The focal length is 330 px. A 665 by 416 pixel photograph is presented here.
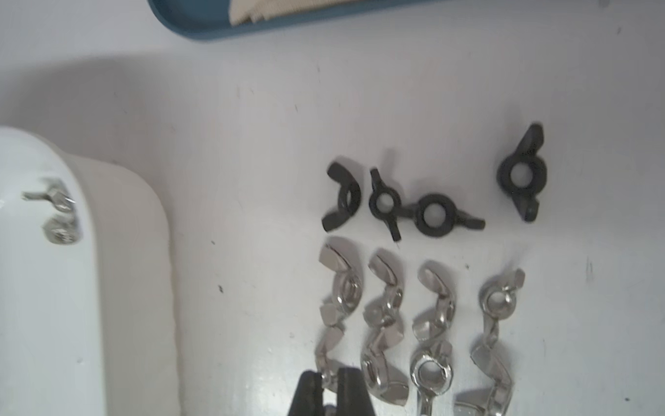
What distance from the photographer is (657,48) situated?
158 millimetres

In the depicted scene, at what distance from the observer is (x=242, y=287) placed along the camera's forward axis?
0.180 metres

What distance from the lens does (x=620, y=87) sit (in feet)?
0.526

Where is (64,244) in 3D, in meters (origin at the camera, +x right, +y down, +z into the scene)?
(-0.170, 0.022, 0.189)

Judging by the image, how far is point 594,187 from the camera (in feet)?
0.536

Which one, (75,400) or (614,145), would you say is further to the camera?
(75,400)

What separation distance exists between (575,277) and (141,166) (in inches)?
9.05

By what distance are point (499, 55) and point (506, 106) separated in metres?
0.023

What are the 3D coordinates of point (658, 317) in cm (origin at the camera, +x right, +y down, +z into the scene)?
(14.0, 4.4, 16.5)

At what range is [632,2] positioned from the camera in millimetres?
158

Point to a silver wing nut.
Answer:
(330, 380)

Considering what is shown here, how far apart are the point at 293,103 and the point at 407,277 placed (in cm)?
10.3

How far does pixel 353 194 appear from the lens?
6.69 inches

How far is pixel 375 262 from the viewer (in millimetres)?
171

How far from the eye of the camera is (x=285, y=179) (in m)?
0.176

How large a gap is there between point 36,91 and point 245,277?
0.593ft
